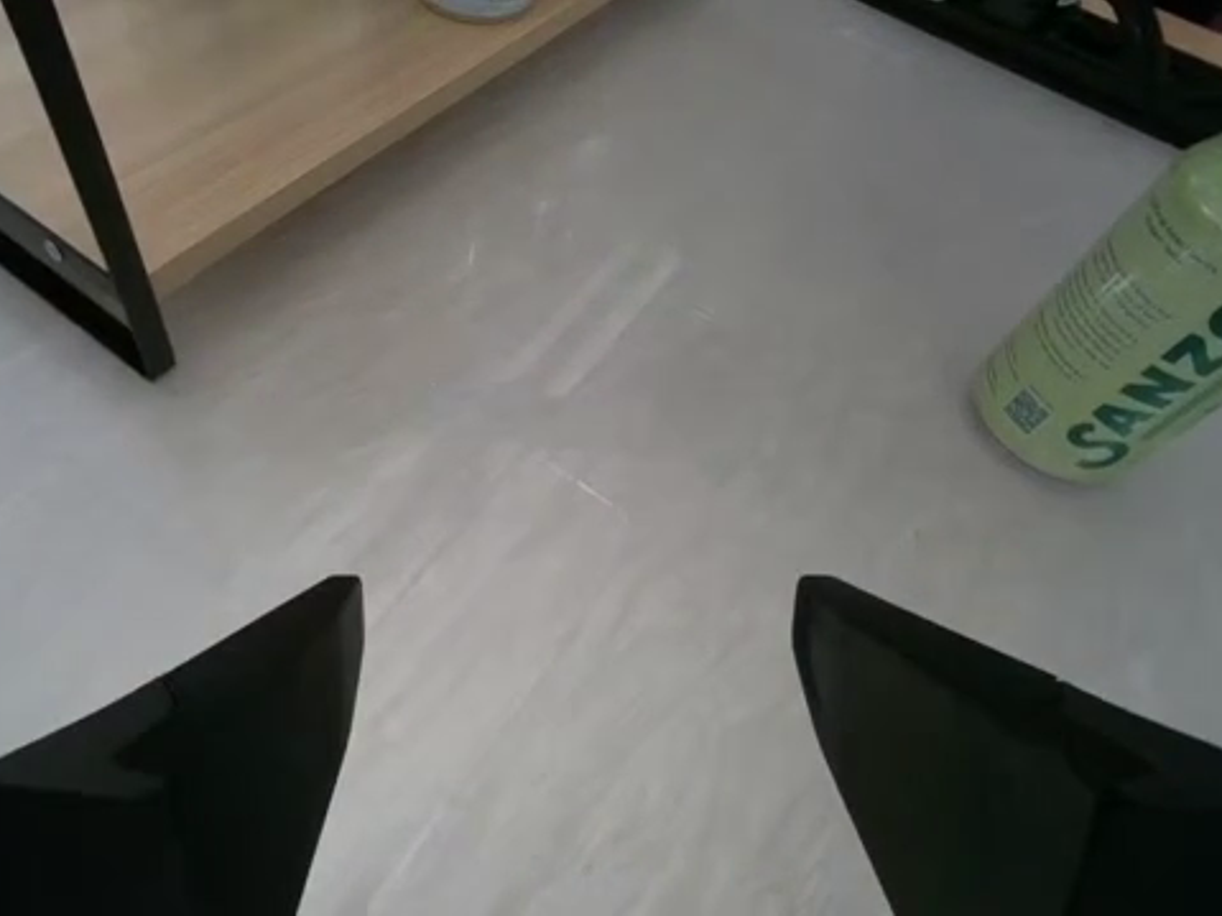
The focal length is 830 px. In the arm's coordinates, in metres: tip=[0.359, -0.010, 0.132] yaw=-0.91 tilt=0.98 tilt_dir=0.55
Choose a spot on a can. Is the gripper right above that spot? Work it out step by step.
Can: at (1172, 315)
Where the gripper would land: (452, 830)
Offset right in the picture: about 0.201 m
Offset up in the picture: about 0.130 m
Picture right, in the arm's axes = (cos(yaw), sin(yaw)) = (cos(-0.91), sin(-0.91)) = (0.614, -0.790)
Picture up, in the arm's axes = (-sin(yaw), cos(yaw)) = (0.790, 0.614)
Move = offset right * picture right + offset up * picture up = 0.201 * (0.614, -0.790) + 0.130 * (0.790, 0.614) = (0.226, -0.079) m
Target = tip + move = (0.359, -0.010) + (0.226, -0.079) = (0.585, -0.089) m
Length of the move = sqrt(0.226^2 + (-0.079)^2) = 0.239 m
Lined up (within 0.02 m)? 0.239 >= 0.02, so no
